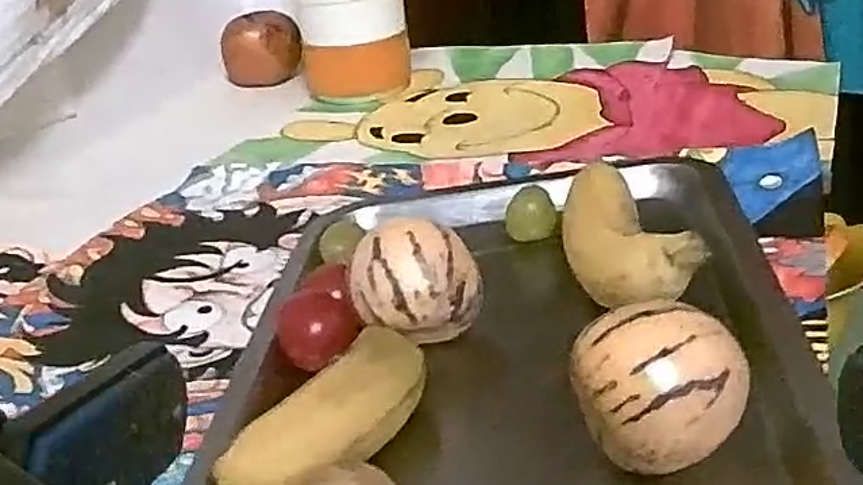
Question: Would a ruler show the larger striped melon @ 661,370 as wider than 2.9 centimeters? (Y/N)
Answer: Y

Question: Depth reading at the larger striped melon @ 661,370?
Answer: It's about 27.1 centimeters away.

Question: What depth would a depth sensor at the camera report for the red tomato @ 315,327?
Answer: The red tomato @ 315,327 sits about 37.1 centimeters away.

